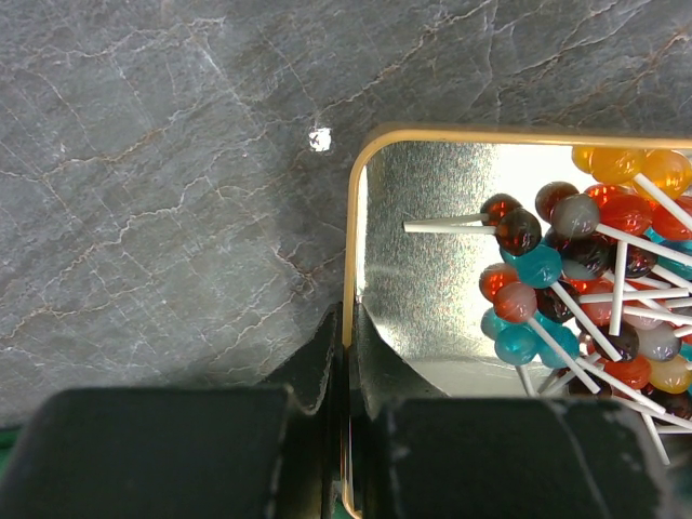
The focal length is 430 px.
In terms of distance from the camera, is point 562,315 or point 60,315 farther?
point 60,315

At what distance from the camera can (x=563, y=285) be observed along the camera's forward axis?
5.47 inches

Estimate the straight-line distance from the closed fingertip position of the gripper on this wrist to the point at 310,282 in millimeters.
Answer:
18

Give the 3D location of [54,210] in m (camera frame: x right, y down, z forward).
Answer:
(-0.106, -0.018, 0.150)

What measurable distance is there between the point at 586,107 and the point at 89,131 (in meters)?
0.158

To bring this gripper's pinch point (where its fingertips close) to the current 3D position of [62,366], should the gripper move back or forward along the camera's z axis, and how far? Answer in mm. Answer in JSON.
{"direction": "forward", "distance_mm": 27}

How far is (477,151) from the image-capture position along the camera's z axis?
136 mm

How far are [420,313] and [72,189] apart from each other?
131 millimetres

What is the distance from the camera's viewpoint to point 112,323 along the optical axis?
16.7cm

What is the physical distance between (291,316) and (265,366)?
1.05 inches

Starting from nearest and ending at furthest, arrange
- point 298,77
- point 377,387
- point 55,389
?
point 377,387, point 298,77, point 55,389

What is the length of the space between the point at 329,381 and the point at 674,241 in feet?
0.393

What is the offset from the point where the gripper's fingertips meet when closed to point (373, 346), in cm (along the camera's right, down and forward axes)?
(0.7, 0.2, -4.8)

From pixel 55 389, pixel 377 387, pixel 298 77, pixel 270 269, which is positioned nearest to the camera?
pixel 377 387

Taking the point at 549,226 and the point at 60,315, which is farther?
the point at 60,315

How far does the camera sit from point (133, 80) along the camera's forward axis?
5.18 inches

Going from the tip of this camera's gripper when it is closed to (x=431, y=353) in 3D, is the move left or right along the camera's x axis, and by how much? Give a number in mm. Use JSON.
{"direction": "right", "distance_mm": 32}

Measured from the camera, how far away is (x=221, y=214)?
14.7 cm

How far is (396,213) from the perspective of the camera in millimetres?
146

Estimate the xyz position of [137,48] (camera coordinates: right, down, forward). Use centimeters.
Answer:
(-6.5, -6.5, 12.8)

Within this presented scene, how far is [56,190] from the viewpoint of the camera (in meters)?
0.147

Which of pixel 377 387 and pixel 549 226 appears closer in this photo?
pixel 377 387

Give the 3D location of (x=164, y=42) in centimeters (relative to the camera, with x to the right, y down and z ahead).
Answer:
(-5.7, -6.6, 12.7)

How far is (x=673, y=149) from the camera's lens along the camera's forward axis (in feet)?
0.389

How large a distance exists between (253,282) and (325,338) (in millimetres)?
58

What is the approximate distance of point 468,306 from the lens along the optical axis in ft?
0.515

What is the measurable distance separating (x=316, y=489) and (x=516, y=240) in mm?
99
